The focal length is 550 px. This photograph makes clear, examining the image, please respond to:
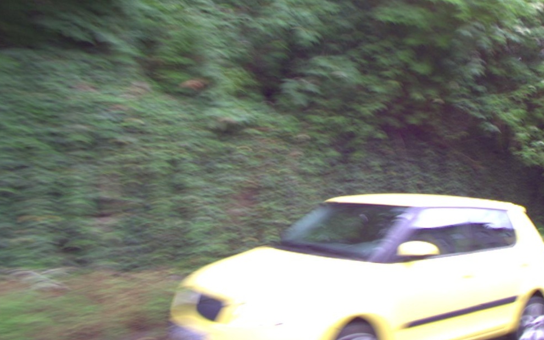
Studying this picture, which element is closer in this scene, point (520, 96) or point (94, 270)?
point (94, 270)

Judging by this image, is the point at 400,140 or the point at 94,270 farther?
the point at 400,140

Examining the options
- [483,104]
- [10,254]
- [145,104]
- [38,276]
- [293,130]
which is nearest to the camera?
[38,276]

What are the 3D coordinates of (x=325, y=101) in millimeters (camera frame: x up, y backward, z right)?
(902, -7563, 749)

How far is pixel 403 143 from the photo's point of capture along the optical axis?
336 inches

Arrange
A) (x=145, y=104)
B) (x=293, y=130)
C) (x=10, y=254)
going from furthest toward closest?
(x=293, y=130), (x=145, y=104), (x=10, y=254)

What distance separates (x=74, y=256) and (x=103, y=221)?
0.47 meters

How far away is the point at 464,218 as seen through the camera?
15.4 feet

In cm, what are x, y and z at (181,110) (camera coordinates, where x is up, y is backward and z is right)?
(66, -652, -103)

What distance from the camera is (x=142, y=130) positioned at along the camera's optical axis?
6.18 meters

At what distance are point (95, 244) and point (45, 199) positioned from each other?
0.65 metres

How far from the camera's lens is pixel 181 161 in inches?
254

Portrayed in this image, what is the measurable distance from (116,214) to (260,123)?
2095mm

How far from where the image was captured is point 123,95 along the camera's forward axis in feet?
20.6

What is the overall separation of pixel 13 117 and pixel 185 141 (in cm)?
174

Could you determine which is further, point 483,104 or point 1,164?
point 483,104

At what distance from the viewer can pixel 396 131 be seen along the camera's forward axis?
8716 millimetres

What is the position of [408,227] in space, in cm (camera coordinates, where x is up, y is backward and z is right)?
(-43, -420, 108)

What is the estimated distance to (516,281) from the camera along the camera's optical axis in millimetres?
4864

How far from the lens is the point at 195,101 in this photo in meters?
6.72

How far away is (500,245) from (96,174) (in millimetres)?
4101

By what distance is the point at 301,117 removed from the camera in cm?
780

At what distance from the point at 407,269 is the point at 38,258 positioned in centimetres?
373
